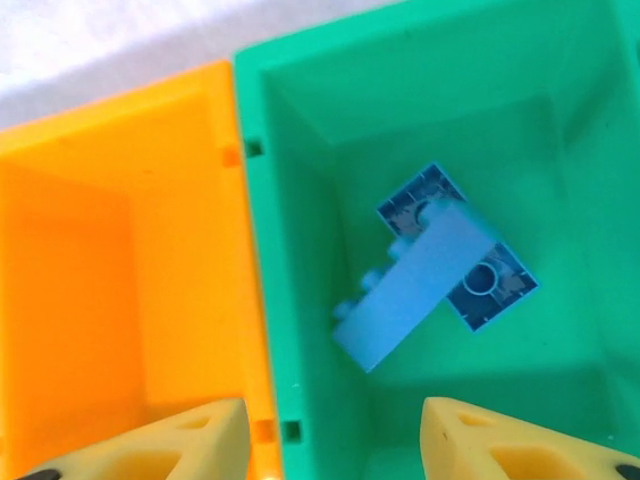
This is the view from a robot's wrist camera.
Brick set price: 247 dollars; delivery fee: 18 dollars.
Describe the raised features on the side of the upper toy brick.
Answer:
It has a row of round studs along one side.
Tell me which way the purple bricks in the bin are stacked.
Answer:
The bricks are blue, not purple; one rests across the other.
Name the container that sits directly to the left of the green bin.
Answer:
An orange bin.
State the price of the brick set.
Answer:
The brick set costs 247 dollars.
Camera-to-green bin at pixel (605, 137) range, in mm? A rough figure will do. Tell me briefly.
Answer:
It's 138 millimetres away.
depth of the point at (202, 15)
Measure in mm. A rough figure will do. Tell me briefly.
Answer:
Close to 253 millimetres.
